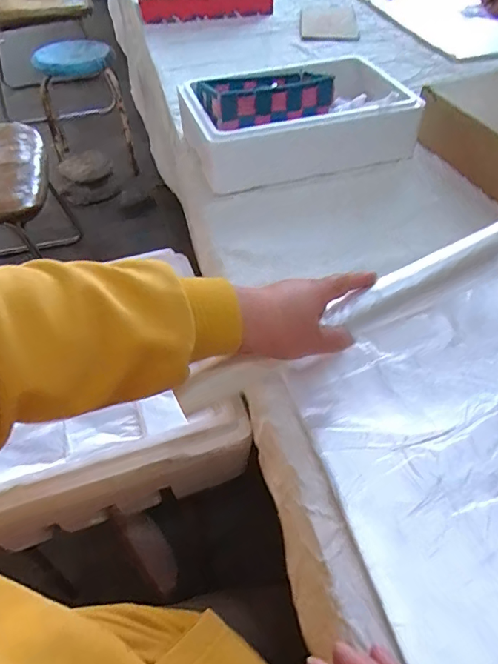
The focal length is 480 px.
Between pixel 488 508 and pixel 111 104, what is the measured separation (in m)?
2.074

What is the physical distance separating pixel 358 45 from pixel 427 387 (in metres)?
0.879

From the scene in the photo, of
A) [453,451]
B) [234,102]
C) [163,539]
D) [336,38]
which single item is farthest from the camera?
[336,38]

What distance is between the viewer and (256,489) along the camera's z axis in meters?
0.962

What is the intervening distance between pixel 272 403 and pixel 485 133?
18.53 inches

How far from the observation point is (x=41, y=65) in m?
1.431

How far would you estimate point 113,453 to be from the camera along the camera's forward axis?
1.653ft

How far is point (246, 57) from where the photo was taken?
101.2 cm

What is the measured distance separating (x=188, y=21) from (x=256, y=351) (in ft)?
3.498

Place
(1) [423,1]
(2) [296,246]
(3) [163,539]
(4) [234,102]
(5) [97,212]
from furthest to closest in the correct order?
(5) [97,212]
(1) [423,1]
(3) [163,539]
(4) [234,102]
(2) [296,246]

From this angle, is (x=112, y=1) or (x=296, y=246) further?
(x=112, y=1)

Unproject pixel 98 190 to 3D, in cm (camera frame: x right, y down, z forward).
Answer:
(-51.0, -47.8, 161.9)

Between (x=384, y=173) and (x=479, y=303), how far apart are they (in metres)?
0.271

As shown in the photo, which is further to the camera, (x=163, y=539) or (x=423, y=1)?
(x=423, y=1)

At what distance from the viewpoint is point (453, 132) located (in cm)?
66.0

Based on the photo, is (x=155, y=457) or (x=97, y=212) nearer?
(x=155, y=457)

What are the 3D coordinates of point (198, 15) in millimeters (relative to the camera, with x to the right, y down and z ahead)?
(-122, -762, 1151)

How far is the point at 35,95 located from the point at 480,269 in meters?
2.146

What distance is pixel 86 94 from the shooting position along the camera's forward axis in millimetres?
2091

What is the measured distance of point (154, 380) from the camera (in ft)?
1.181

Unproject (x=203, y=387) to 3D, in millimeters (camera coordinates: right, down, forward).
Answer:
(-40, 49, 417)

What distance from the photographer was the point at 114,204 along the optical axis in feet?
5.592

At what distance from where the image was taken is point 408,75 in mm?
903
